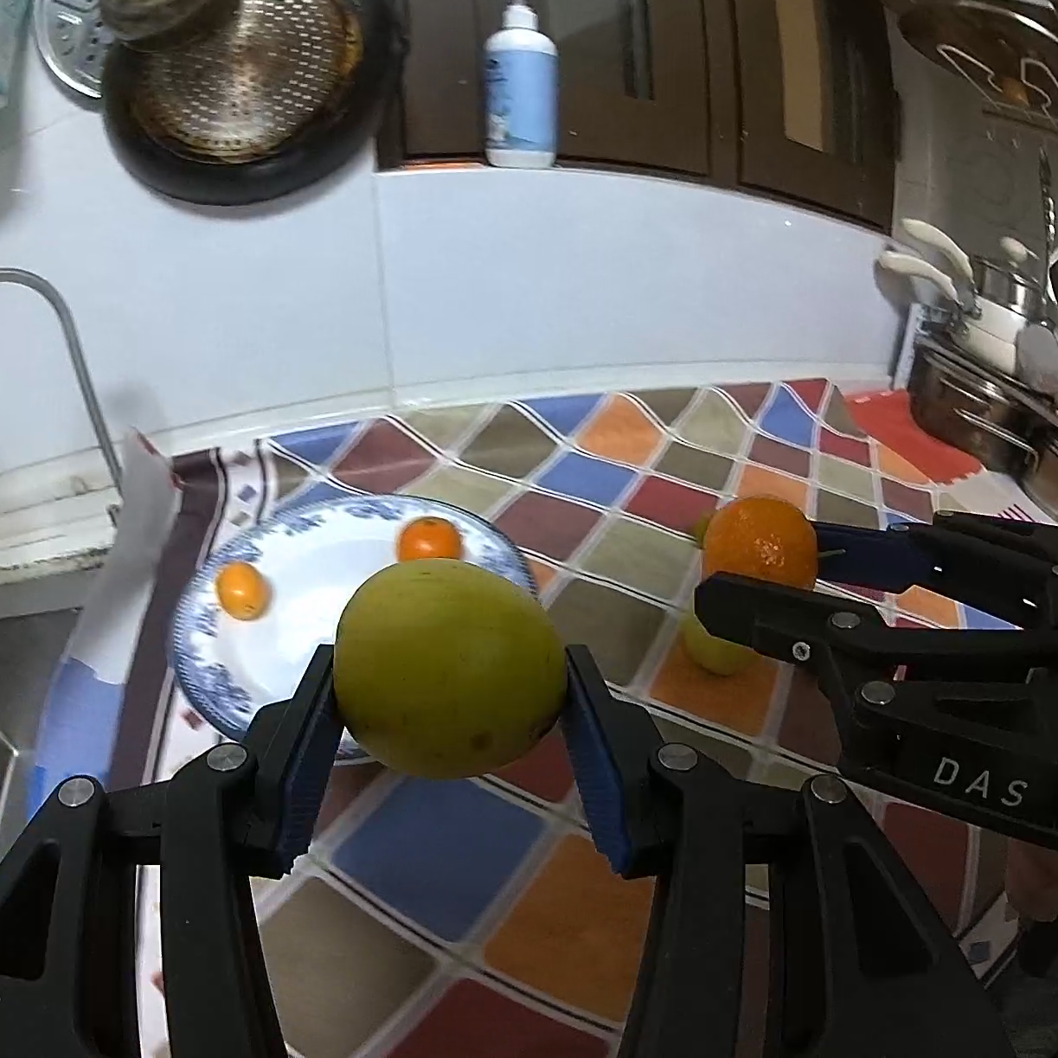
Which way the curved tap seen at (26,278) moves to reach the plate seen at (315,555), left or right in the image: right.
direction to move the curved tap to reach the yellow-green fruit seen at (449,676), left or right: right
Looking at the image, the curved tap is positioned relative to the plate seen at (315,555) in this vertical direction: up.
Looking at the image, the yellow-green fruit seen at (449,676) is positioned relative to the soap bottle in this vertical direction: down.
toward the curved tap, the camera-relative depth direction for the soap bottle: closer
